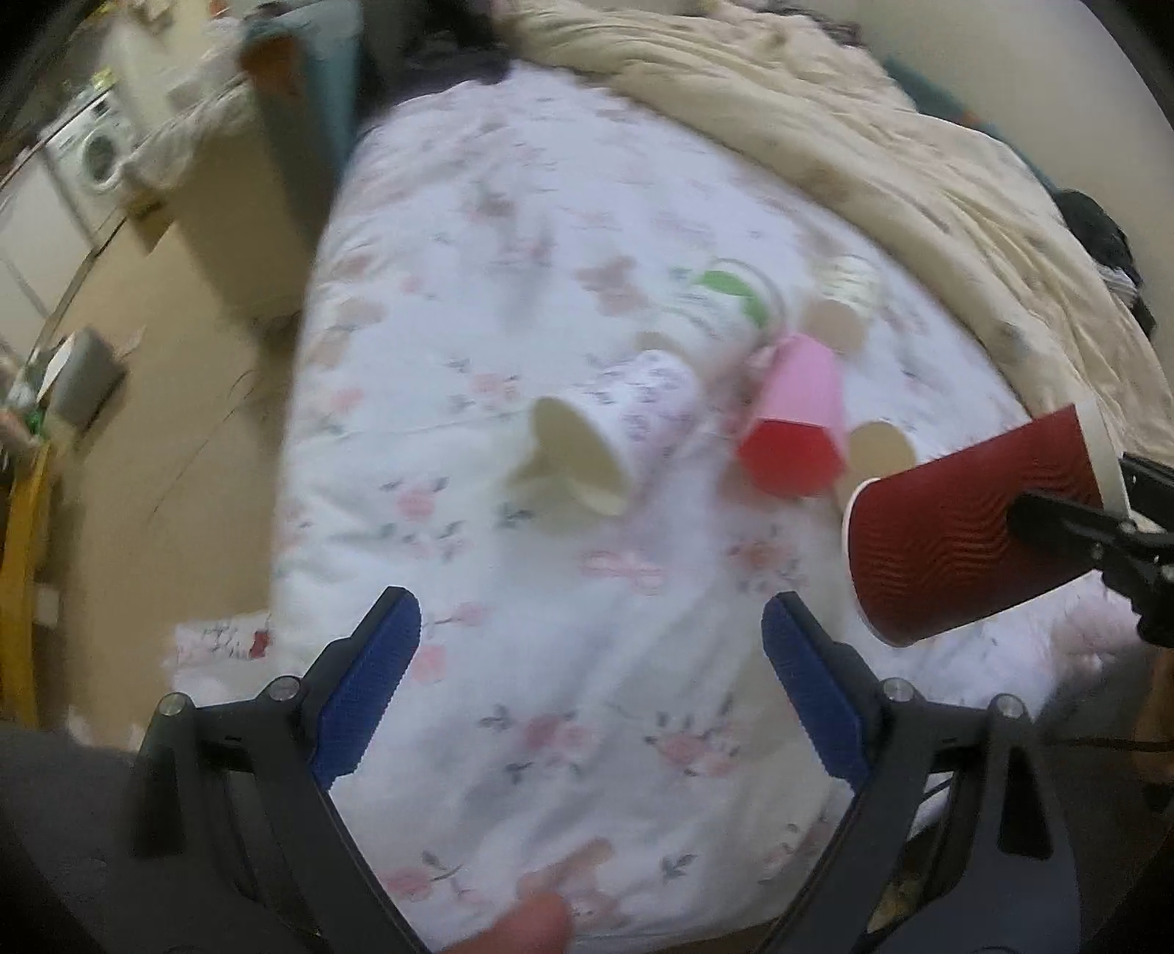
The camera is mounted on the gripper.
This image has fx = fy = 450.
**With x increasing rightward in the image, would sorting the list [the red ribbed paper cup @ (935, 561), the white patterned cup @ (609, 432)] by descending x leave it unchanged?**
yes

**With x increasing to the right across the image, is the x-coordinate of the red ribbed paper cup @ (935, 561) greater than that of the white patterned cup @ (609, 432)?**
yes

